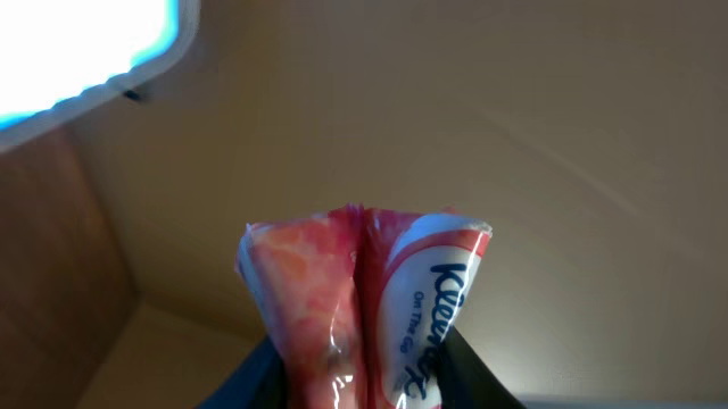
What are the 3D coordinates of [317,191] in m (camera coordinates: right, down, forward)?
(-0.038, -0.011, 0.296)

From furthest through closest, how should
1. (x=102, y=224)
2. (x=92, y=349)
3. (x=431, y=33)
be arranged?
(x=92, y=349)
(x=102, y=224)
(x=431, y=33)

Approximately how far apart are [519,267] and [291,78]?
23.4cm

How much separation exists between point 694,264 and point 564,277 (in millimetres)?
83

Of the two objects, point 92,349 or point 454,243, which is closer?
point 454,243

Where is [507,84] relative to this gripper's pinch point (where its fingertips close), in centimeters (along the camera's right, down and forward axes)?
(6.9, -9.1, 7.9)

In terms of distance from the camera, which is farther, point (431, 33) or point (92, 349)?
point (92, 349)

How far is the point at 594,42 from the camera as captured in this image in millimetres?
148

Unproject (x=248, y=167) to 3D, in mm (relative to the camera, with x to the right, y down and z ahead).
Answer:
(-92, -30, 293)

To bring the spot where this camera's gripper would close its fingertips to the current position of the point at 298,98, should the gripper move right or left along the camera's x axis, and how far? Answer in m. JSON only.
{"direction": "left", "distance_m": 0.038}

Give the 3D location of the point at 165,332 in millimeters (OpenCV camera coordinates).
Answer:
(-386, 246, 709)

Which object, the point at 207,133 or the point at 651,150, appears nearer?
the point at 651,150

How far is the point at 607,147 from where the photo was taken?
18.7 centimetres

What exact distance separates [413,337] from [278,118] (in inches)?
7.68

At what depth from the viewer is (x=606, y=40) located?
0.15m

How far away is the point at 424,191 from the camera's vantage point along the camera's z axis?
260 millimetres

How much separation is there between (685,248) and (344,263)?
26.2 centimetres

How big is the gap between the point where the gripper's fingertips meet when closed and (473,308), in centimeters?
33.2

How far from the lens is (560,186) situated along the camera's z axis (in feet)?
0.72

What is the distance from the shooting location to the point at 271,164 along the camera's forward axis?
0.922 ft

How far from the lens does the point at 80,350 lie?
19.02 inches

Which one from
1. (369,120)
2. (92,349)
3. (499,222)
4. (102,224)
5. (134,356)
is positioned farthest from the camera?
(134,356)

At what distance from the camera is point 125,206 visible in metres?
0.39

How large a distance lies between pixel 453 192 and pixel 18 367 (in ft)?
1.40

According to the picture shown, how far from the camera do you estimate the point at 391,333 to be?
7.6 centimetres

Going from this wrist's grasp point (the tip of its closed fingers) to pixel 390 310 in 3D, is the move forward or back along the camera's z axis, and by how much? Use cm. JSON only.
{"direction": "back", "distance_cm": 1.9}

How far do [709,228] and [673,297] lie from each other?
0.10 m
